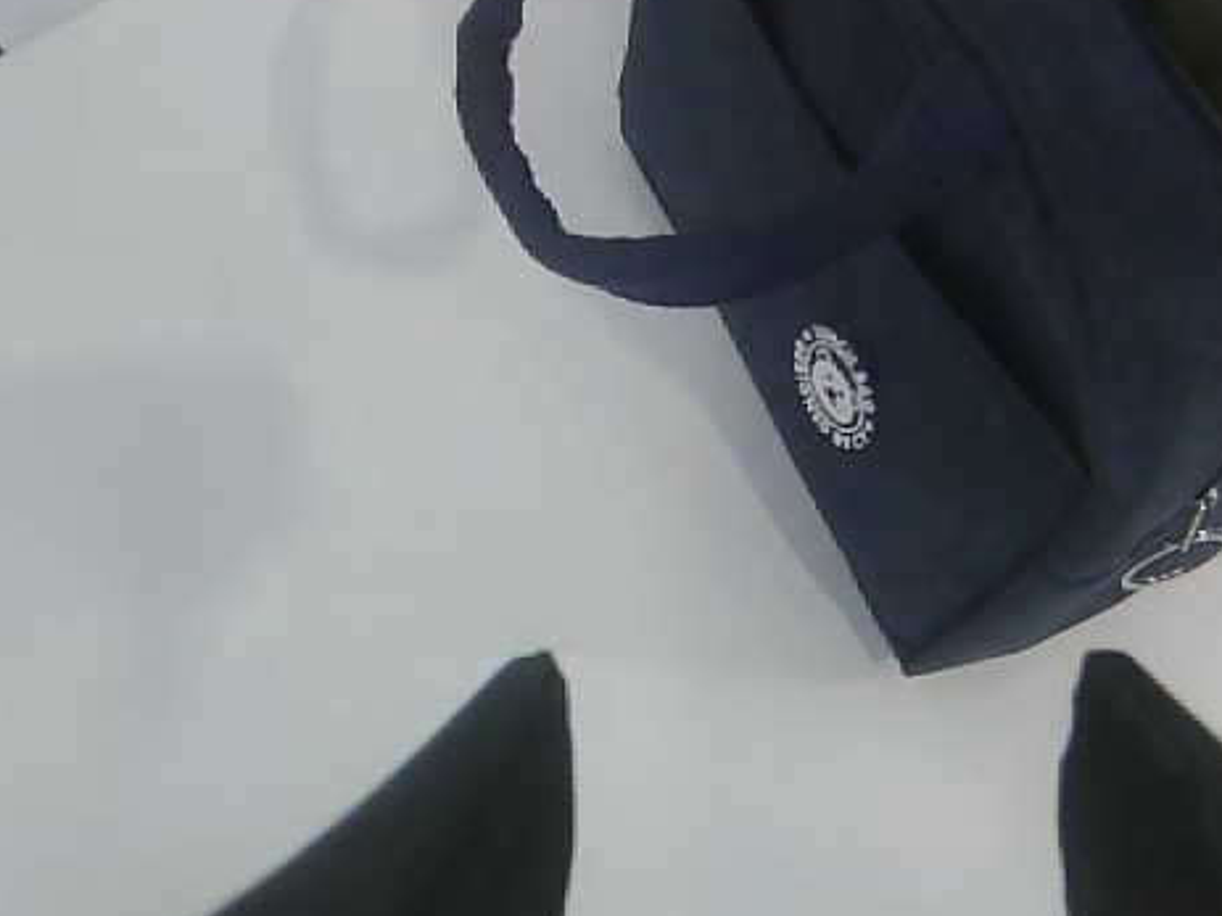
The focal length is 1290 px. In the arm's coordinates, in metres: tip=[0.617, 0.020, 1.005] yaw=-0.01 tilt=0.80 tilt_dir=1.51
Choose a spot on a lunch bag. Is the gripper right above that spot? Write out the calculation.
Lunch bag: pixel (1101, 157)
Spot straight below the gripper: (751, 908)
Offset right in the image ≈ 0.047 m
Offset up in the image ≈ 0.098 m
Image right, in the arm's axes = (cos(yaw), sin(yaw)) = (cos(-0.01), sin(-0.01)) = (1.000, -0.010)
Image up, in the arm's axes = (-sin(yaw), cos(yaw)) = (0.010, 1.000)
Move = offset right × image right + offset up × image up = 0.047 × (1.000, -0.010) + 0.098 × (0.010, 1.000) = (0.048, 0.098) m
New position = tip + move = (0.617, 0.020) + (0.048, 0.098) = (0.665, 0.118) m
Length of the move = √(0.048² + 0.098²) = 0.109 m
Lined up (within 0.02 m)? 0.109 ≥ 0.02, so no
